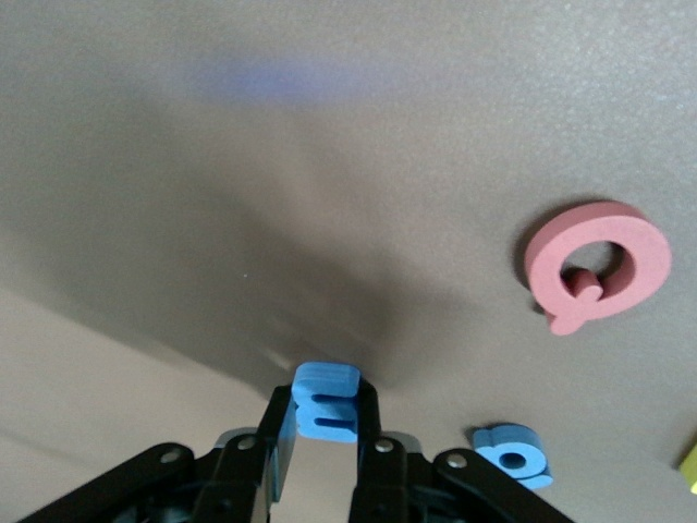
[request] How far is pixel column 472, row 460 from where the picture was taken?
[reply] 11 centimetres
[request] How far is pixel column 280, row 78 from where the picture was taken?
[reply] 10 centimetres
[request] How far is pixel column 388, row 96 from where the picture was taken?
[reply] 10 centimetres
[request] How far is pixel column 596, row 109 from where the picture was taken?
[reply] 9 centimetres
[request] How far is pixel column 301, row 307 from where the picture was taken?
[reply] 14 centimetres
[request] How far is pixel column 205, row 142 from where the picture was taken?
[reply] 11 centimetres
